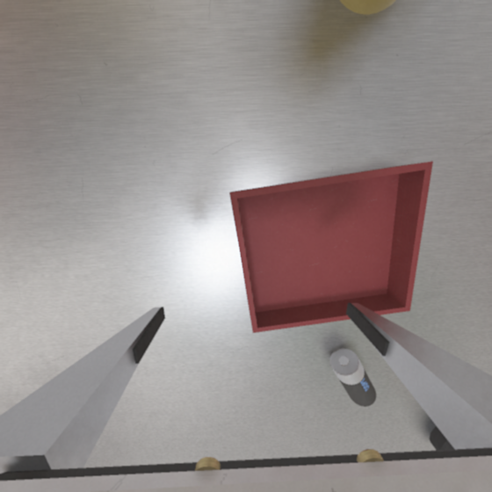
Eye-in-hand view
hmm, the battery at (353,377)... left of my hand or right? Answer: Right.
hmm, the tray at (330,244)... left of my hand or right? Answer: Right.
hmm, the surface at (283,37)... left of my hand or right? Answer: Right.
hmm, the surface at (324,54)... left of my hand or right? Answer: Right.
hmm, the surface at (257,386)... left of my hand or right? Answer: Right.
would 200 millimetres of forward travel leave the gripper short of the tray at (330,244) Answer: No.
